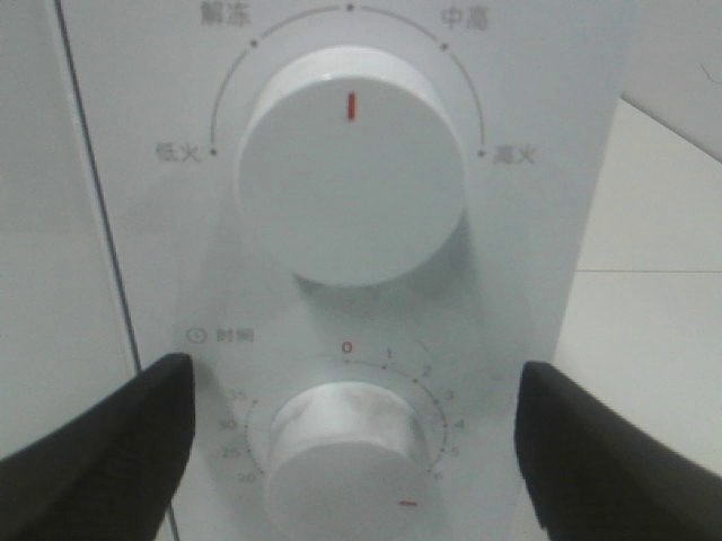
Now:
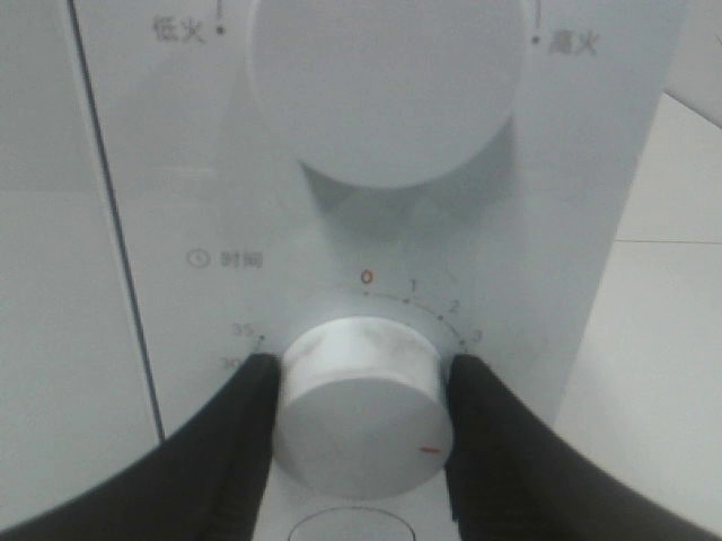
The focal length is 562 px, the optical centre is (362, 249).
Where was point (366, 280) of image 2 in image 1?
[346, 350]
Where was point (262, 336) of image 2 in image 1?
[255, 400]
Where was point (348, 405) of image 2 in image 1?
[331, 465]
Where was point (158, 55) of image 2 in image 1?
[160, 173]
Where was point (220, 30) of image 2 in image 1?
[213, 152]
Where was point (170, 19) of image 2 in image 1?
[171, 145]
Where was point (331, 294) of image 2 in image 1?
[315, 363]
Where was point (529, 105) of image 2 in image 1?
[481, 204]
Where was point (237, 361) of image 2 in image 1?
[232, 422]
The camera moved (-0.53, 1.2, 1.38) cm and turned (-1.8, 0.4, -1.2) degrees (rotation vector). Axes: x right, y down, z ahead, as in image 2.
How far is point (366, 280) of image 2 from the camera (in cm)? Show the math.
Match in image 1: (346, 350)
Lens distortion: small
Corrected for the turn = (346, 350) rotated by (1.8, -0.4, 1.2) degrees = (340, 331)
Parallax in y = 331 - 280 = 51 px
Pixels from centre = 331 - 249 = 82 px
Depth = (focal length · move down - pixels from centre · move ahead) / parallax = (562 · 1.2 - 82 · 1.38) / 51 = (674.4 - 113.16) / 51 = 561.24 / 51 = 11.0 cm
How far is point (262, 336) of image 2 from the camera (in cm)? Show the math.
Match in image 1: (255, 400)
Lens distortion: small
Corrected for the turn = (255, 400) rotated by (1.8, -0.4, 1.2) degrees = (249, 379)
Parallax in y = 379 - 336 = 43 px
Pixels from centre = 379 - 249 = 130 px
Depth = (focal length · move down - pixels from centre · move ahead) / parallax = (562 · 1.2 - 130 · 1.38) / 43 = (674.4 - 179.4) / 43 = 495 / 43 = 11.5 cm
